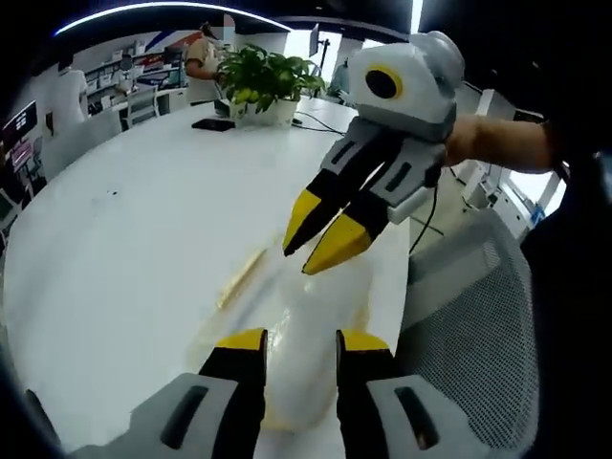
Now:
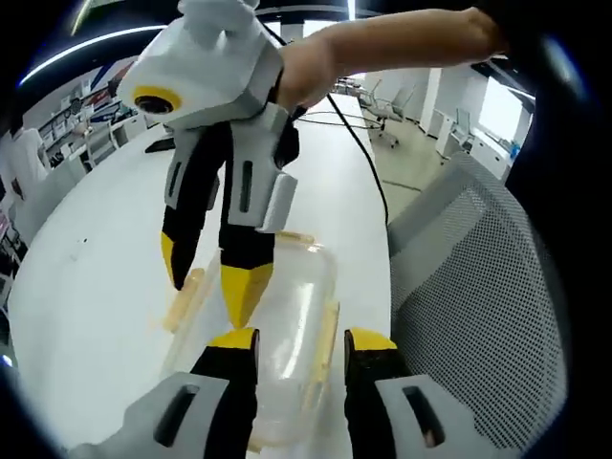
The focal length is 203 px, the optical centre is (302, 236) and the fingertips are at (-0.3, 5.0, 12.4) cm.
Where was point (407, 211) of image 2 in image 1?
[430, 248]
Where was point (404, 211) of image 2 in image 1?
[429, 248]
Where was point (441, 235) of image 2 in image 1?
[456, 277]
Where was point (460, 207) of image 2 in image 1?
[477, 257]
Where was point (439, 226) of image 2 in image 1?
[456, 268]
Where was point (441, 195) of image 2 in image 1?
[463, 242]
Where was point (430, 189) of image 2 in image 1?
[456, 235]
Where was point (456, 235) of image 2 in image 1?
[469, 280]
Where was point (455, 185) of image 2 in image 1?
[477, 237]
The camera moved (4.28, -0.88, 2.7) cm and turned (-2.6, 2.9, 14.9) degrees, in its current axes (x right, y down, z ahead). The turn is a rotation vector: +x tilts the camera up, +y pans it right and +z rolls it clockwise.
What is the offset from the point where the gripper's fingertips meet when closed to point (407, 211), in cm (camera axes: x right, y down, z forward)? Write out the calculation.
Same point in image 1: (430, 248)
Lens distortion: too large to triangulate
Depth ≈ 27.0 cm
Right of the camera ≈ 15.5 cm
Down from the camera ≈ -3.6 cm
Offset = (right, down, depth) − fingertips = (15.5, -3.6, 27.0) − (-0.3, 5.0, 12.4) = (15.8, -8.6, 14.6) cm
Between the fingers? no
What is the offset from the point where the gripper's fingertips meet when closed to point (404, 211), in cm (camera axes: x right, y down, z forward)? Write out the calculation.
Same point in image 1: (429, 248)
Lens distortion: too large to triangulate
Depth ≈ 27.7 cm
Right of the camera ≈ 15.4 cm
Down from the camera ≈ -3.7 cm
Offset = (right, down, depth) − fingertips = (15.4, -3.7, 27.7) − (-0.3, 5.0, 12.4) = (15.7, -8.7, 15.3) cm
Between the fingers? no
